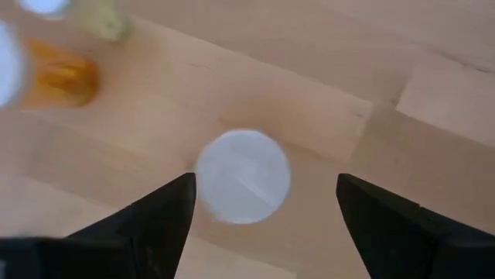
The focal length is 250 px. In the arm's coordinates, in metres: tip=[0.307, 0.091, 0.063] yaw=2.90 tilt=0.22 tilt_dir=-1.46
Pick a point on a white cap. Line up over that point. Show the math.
White cap: at (243, 167)
Where the gripper would land: (268, 176)
Offset right in the picture ~ -0.012 m
Offset up in the picture ~ 0.003 m
Picture right, in the arm's axes = (cos(yaw), sin(yaw)) = (cos(2.90), sin(2.90)) = (-0.971, 0.239)
Picture up, in the arm's axes = (-sin(yaw), cos(yaw)) = (-0.239, -0.971)
Move = offset right * picture right + offset up * picture up = -0.012 * (-0.971, 0.239) + 0.003 * (-0.239, -0.971) = (0.011, -0.006) m
Goal = tip + move = (0.307, 0.091) + (0.011, -0.006) = (0.318, 0.085) m
Length of the move = sqrt(0.011**2 + (-0.006)**2) = 0.013 m
Lined up to begin with (within 0.02 m)? 0.013 < 0.02, so yes
